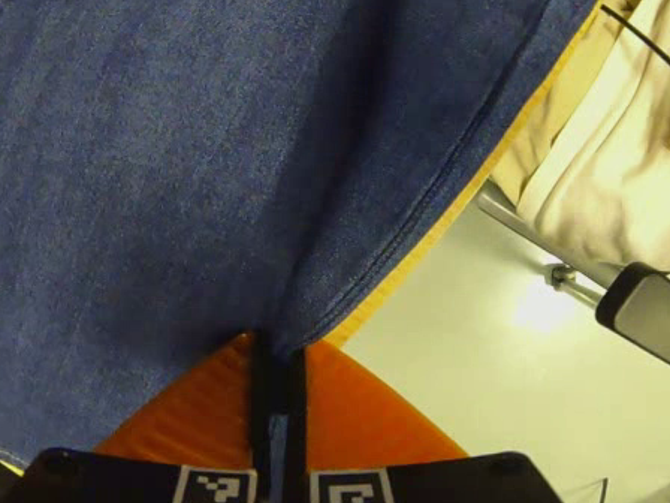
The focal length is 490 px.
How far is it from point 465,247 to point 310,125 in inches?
33.05

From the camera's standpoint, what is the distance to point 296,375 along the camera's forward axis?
0.123 meters

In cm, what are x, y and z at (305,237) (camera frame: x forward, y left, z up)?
(13.6, 0.8, 0.4)

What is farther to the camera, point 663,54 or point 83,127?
point 663,54

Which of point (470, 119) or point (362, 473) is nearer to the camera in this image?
point (362, 473)

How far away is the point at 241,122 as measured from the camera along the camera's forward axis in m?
0.126

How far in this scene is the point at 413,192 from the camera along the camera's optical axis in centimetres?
12.9

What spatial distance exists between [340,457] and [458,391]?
3.268ft

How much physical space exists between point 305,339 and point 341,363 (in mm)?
15

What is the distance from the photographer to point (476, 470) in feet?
0.249

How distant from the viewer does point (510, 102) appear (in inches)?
4.82

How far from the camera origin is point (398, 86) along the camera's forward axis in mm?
121

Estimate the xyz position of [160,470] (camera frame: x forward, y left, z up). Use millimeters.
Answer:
(74, 29, -46)

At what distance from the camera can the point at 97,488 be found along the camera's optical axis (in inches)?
2.60

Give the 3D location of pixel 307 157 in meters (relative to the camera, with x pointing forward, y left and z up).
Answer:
(0.129, 0.008, 0.029)

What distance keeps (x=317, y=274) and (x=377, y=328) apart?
844mm

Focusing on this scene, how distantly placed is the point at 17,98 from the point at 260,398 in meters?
0.126

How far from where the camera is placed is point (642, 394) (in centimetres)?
102.7

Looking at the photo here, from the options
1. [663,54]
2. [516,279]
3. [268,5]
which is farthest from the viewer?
[516,279]

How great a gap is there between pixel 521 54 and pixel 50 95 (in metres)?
0.143

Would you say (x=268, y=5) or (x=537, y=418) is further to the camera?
(x=537, y=418)

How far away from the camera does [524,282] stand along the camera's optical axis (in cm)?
94.4

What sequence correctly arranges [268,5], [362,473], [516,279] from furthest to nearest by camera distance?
[516,279] → [268,5] → [362,473]
